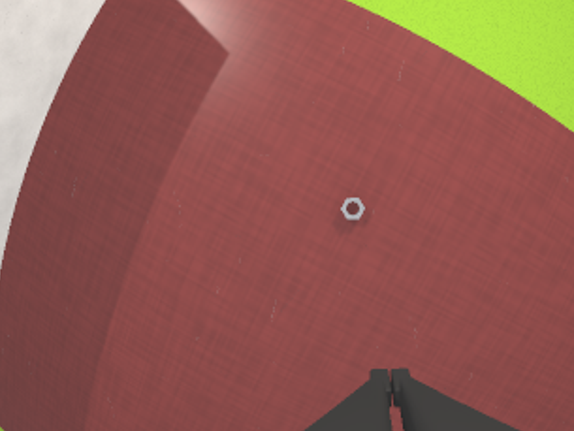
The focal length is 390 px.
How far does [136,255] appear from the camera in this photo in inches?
15.64

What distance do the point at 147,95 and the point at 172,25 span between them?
80 millimetres

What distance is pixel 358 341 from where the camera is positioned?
14.38 inches

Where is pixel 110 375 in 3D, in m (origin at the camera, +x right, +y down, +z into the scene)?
(-0.221, 0.186, 0.414)

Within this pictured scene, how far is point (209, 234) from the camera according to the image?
1.256 ft

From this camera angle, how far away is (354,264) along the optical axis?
1.188 ft

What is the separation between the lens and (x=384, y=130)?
352mm

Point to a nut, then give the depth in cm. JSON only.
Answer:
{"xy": [347, 211], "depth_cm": 36.1}

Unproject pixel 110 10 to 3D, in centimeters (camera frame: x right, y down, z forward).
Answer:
(-22.2, -24.0, 39.3)

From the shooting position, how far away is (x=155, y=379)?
0.40m

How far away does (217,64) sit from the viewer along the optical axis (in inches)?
14.74

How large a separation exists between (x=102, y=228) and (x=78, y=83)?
0.17 meters

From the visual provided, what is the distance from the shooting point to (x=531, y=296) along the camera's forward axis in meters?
0.34
